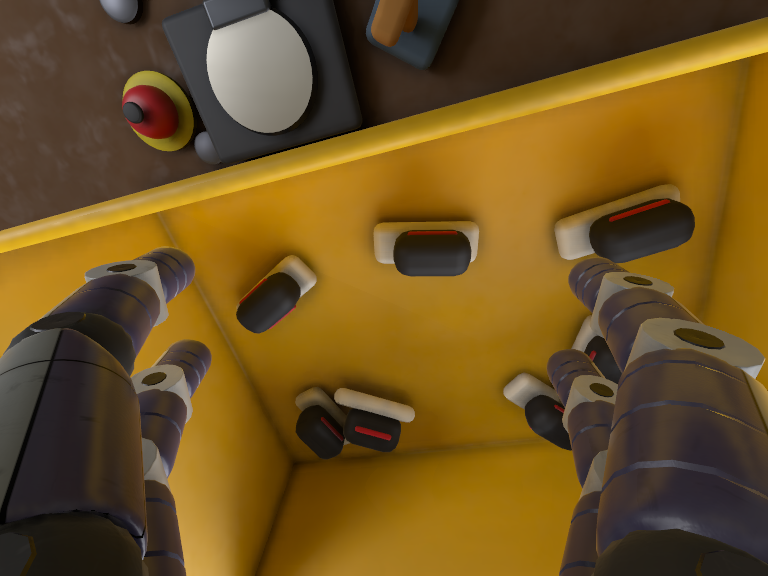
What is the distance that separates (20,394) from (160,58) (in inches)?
22.56

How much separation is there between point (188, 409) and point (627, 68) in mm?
279

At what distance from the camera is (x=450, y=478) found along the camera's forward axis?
2.277ft

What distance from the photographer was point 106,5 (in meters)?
0.44

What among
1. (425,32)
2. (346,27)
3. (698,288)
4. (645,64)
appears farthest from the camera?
(698,288)

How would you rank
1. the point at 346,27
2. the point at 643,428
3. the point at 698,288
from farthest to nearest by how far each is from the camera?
the point at 698,288 → the point at 346,27 → the point at 643,428

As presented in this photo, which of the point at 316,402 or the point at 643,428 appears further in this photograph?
the point at 316,402

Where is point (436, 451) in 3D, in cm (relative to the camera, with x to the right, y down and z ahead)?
(11.7, 36.4, 75.5)

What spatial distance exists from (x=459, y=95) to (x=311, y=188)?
0.25 m

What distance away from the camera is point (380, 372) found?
2.202 ft

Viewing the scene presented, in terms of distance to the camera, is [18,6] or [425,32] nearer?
[425,32]

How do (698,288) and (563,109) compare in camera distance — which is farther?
(698,288)

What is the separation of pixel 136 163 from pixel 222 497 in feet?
1.87

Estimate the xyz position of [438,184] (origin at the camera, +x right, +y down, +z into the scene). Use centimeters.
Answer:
(8.0, -15.2, 49.9)

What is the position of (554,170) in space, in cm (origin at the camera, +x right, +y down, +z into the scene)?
(24.0, -16.5, 47.7)

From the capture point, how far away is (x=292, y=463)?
2.675ft

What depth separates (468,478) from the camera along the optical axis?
26.96 inches

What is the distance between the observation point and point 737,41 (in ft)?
0.51

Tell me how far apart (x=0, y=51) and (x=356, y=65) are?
0.51 meters

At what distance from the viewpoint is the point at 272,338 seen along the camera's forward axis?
65.6cm

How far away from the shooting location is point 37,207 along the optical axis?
1.927ft

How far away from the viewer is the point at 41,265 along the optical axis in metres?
0.38

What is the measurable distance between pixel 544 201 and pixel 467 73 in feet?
0.68
